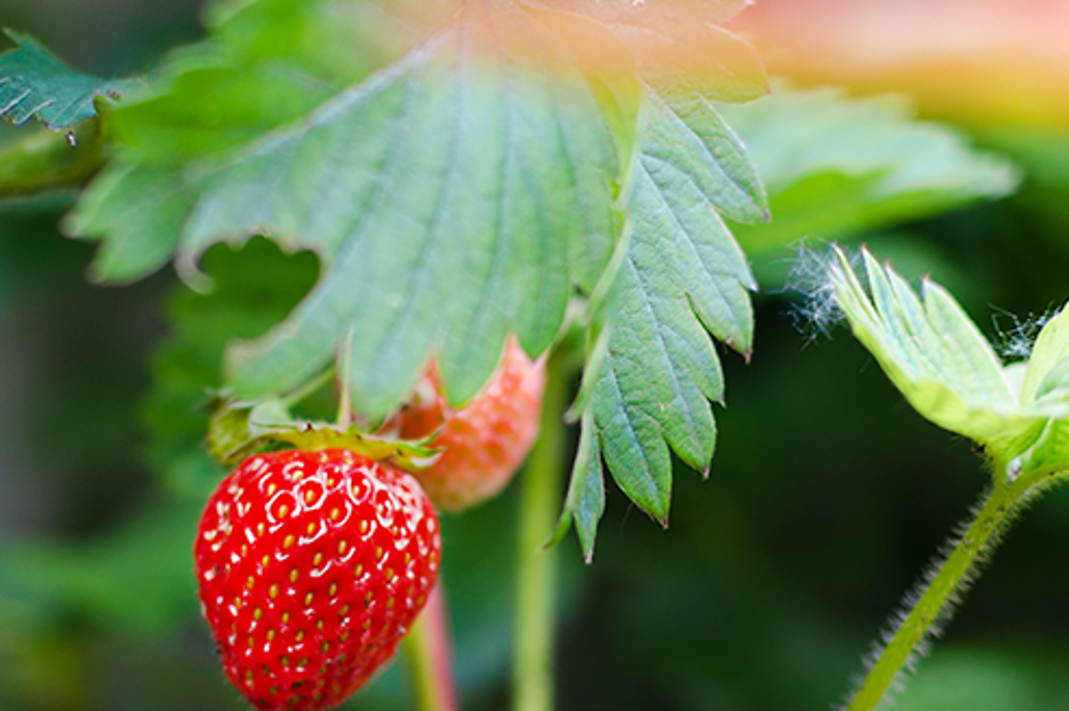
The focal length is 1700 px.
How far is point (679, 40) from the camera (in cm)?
15.0
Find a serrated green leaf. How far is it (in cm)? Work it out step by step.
Position in the image: (426, 217)
Edge pixels: (235, 360), (595, 96)
Span in the image = √((595 - 235)² + (360 - 96)²) = 446 px
True span ≈ 3.9 cm
Distance from the camera = focal length × true span / span in the image = 1700 × 3.9 / 446 = 14.9 cm
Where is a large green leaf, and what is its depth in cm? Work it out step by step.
Position in the image: (671, 304)
Edge pixels: (588, 551), (705, 105)
Span in the image = √((705 - 588)² + (551 - 105)²) = 461 px
True span ≈ 4.0 cm
Distance from the camera = focal length × true span / span in the image = 1700 × 4.0 / 461 = 14.8 cm
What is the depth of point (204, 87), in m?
0.153
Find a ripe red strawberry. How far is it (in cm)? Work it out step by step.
Position in the image: (313, 573)
Edge pixels: (259, 709), (358, 456)
Span in the image = √((358 - 259)² + (709 - 456)²) = 272 px
True span ≈ 2.6 cm
Distance from the camera = focal length × true span / span in the image = 1700 × 2.6 / 272 = 16.2 cm
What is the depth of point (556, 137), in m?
0.149
